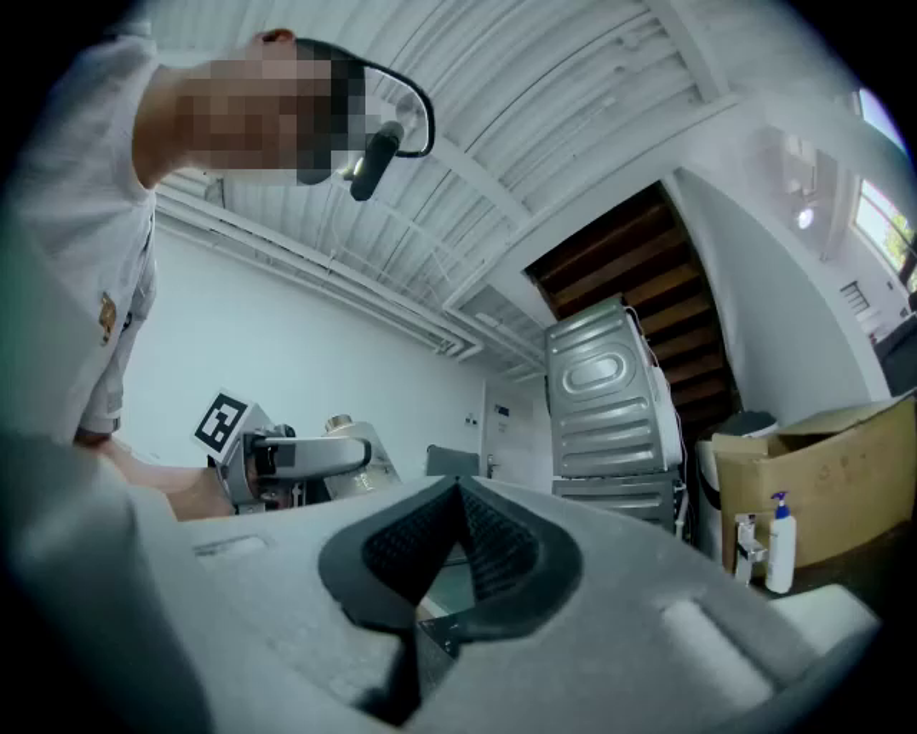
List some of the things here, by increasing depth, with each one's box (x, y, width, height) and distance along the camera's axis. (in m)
- silver metal appliance: [546, 298, 136, 232]; 0.741 m
- gray chair: [426, 444, 54, 32]; 1.952 m

